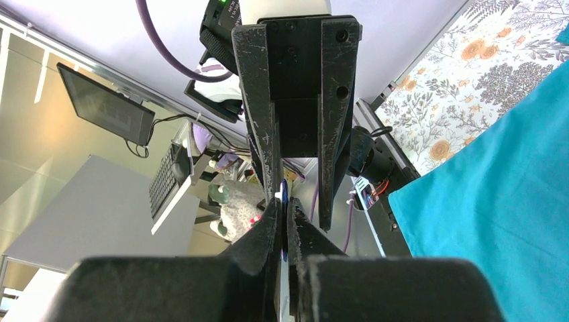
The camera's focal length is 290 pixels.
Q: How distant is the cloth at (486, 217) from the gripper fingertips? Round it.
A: 15 inches
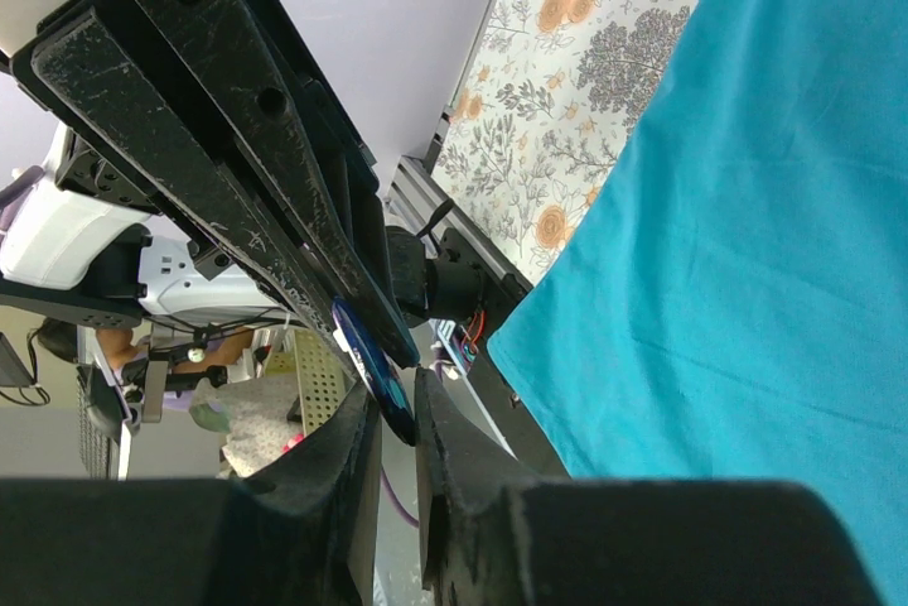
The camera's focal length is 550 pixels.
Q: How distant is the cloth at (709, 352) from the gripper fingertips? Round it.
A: 11 inches
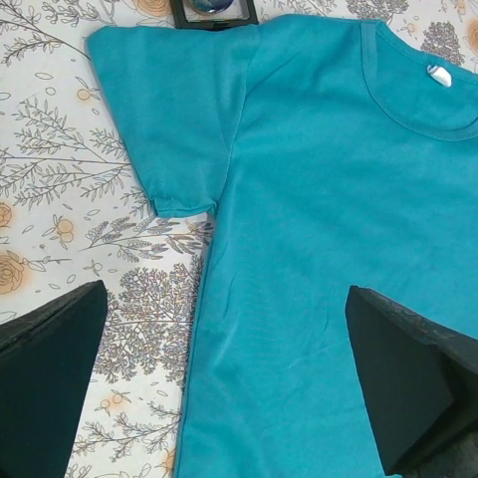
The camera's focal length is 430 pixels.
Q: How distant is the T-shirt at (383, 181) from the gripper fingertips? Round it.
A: 12 inches
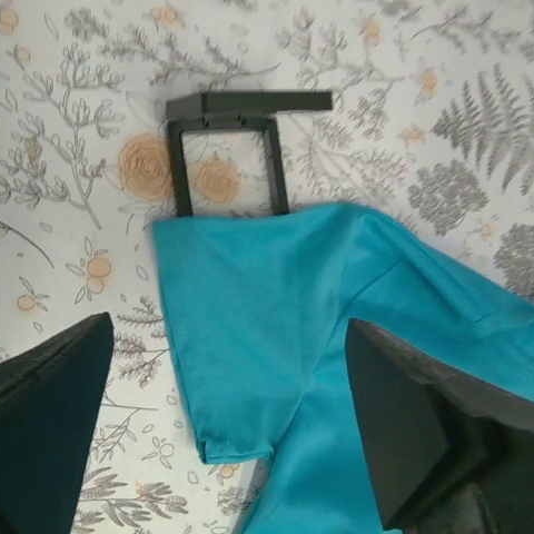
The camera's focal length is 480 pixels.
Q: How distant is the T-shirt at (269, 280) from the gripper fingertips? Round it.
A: 6 inches
